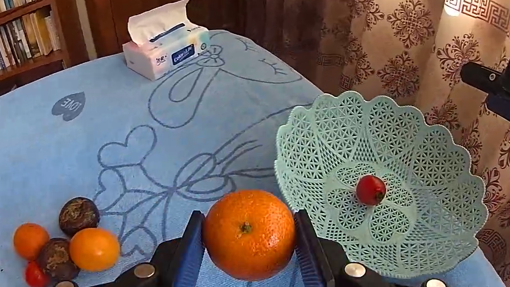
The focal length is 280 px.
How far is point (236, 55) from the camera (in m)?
0.47
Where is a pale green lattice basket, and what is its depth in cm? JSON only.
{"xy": [342, 120], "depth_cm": 30.4}
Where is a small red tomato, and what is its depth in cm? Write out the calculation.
Pixel: (370, 190)
Edge pixels: (364, 205), (376, 176)
Apparent size = √((376 − 364)² + (205 − 176)²) = 31 px
True size ≈ 2.9 cm
Depth = focal length × true size / apparent size = 280 × 2.9 / 31 = 26.2 cm
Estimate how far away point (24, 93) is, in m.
0.39
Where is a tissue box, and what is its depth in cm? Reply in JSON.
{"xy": [167, 52], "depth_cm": 40.5}
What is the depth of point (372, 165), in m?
0.29
